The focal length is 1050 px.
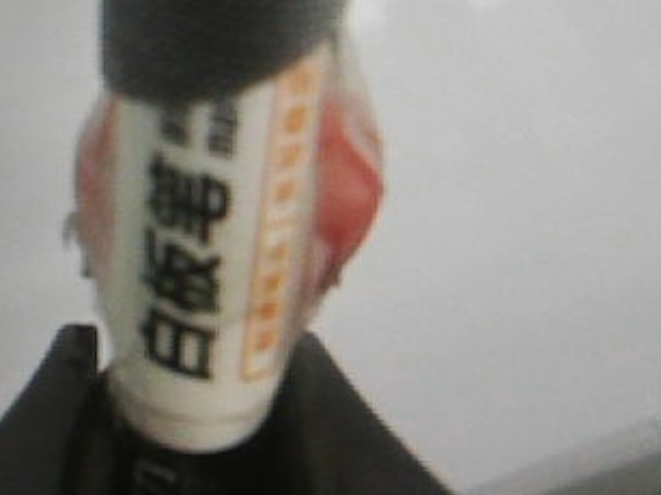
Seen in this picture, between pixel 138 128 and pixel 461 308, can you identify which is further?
pixel 461 308

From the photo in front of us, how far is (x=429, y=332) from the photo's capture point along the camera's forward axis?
1.022 feet

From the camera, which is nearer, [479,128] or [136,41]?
[136,41]

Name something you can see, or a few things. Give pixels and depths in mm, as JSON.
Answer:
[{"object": "marker", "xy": [224, 276], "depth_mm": 83}]

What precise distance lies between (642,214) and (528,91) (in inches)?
2.75

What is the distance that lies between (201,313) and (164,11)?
2.6 centimetres

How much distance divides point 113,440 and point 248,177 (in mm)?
35

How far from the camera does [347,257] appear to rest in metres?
0.103

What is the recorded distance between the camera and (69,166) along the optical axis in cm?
21.5

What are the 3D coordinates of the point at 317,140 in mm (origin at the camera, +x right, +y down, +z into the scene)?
(-1, -8, 84)

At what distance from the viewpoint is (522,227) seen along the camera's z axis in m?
0.293

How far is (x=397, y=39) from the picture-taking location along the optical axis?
0.229 meters

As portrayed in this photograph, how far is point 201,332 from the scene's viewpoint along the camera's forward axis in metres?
0.086

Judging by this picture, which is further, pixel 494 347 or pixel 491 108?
pixel 494 347

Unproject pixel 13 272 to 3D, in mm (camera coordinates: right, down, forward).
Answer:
(-70, 6, 229)

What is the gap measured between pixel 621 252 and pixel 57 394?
9.59 inches

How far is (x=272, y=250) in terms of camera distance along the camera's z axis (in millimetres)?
84

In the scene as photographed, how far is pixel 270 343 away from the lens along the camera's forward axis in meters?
0.091
